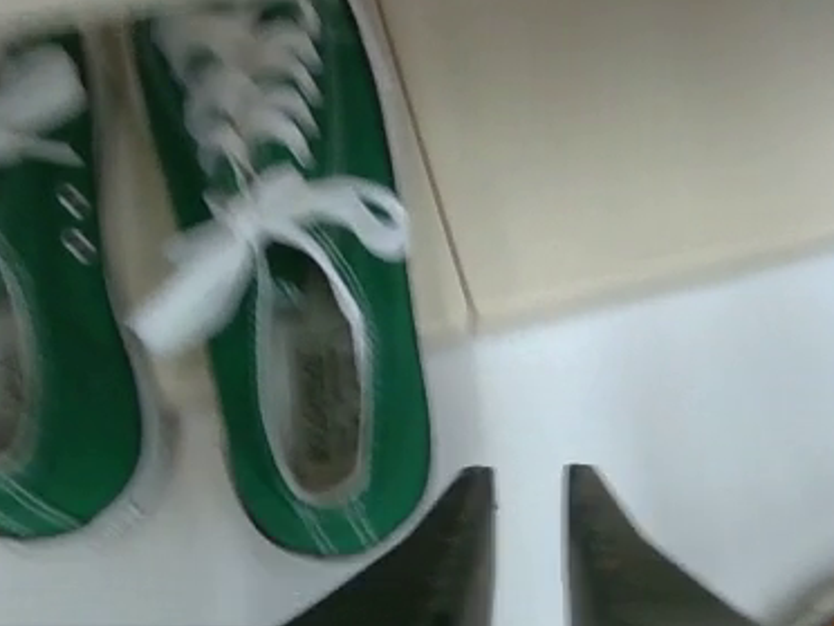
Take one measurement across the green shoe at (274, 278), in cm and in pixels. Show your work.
True span ≈ 7.0 cm
Opposite edges: (161, 292), (403, 263)
Span in the image = √((403 − 161)² + (292 − 263)²) = 244 px
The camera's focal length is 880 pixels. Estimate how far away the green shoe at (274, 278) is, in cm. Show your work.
Depth = focal length × true span ÷ span in the image = 880 × 7.0 ÷ 244 = 25.2 cm
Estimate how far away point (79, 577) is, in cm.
31.1
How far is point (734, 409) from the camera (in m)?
0.358
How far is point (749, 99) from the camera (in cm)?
37.4
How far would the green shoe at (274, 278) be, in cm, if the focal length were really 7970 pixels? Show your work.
Depth = focal length × true span ÷ span in the image = 7970 × 7.0 ÷ 244 = 228.6 cm
